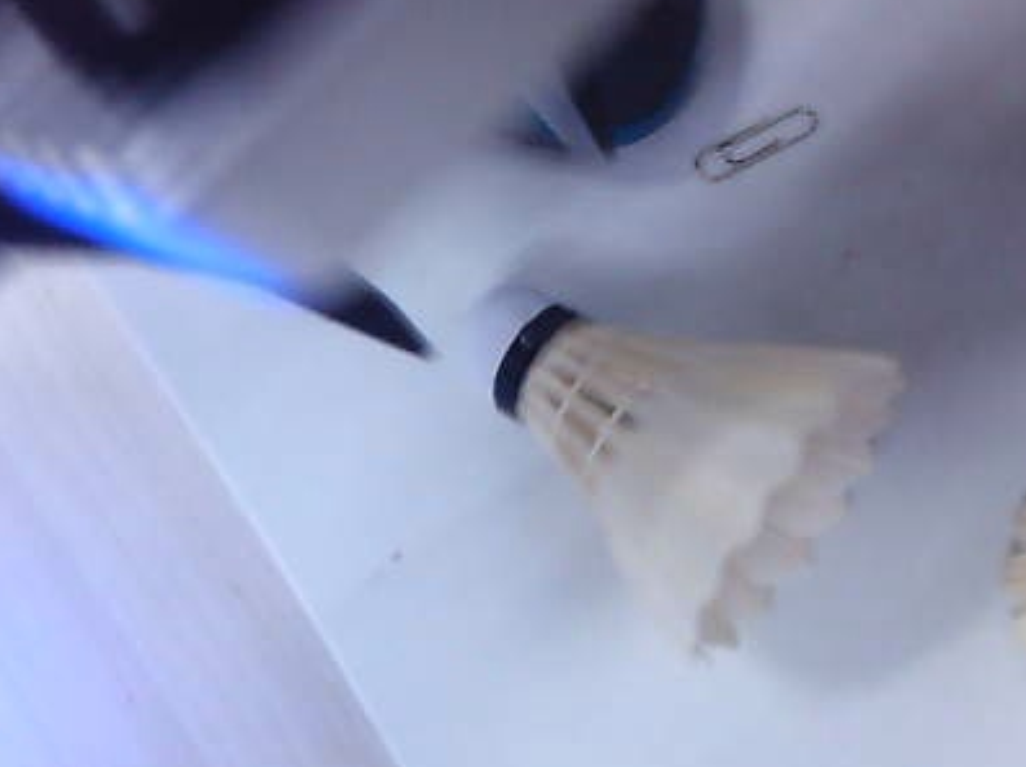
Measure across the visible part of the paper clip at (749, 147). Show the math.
Actual size: about 3.0 cm
Opposite edges: (696, 174), (816, 114)
Apparent size = sqrt((816 - 696)^2 + (174 - 114)^2) = 134 px
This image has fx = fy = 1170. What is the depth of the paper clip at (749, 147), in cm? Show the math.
Depth = focal length * actual size / apparent size = 1170 * 3.0 / 134 = 26.2 cm
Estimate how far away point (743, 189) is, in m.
0.265
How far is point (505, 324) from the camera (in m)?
0.266
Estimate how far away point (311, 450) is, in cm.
26.7
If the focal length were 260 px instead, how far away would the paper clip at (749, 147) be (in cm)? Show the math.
Depth = focal length * actual size / apparent size = 260 * 3.0 / 134 = 5.8 cm
